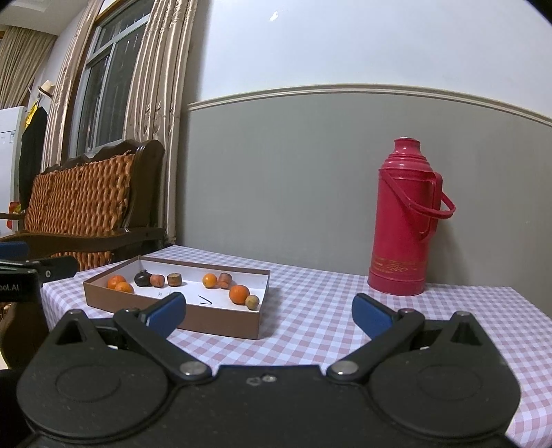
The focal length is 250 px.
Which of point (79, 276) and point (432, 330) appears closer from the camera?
point (432, 330)

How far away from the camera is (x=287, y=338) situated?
36.7 centimetres

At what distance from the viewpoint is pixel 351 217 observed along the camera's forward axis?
2.357 ft

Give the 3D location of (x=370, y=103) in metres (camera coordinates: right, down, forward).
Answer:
(0.303, -0.386, 0.653)

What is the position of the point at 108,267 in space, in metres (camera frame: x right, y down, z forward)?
(-0.448, 0.096, 0.611)

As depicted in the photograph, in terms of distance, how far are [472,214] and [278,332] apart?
2.073 feet

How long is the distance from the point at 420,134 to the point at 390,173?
23.0 centimetres

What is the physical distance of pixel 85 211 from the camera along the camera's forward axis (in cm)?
91.6

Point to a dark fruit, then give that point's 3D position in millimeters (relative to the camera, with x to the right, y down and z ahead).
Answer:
[142,278], at (-273, 99, 502)

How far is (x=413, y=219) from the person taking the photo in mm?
506

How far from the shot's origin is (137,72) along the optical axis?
0.905 metres

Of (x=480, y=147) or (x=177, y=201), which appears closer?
(x=480, y=147)

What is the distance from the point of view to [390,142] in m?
0.647

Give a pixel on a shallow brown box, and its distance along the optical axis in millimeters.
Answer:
(221,318), 358 millimeters

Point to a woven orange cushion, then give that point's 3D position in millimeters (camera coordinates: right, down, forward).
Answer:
[79,206], at (-878, -121, 954)

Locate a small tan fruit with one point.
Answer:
(253, 301)

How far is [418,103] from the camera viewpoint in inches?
23.32

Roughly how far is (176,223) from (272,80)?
0.662 m

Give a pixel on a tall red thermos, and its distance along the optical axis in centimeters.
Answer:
(405,220), 51.4 centimeters

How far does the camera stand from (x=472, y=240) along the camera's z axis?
22.44 inches

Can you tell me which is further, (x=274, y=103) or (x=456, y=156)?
(x=274, y=103)

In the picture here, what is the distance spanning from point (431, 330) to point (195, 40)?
4.329 feet
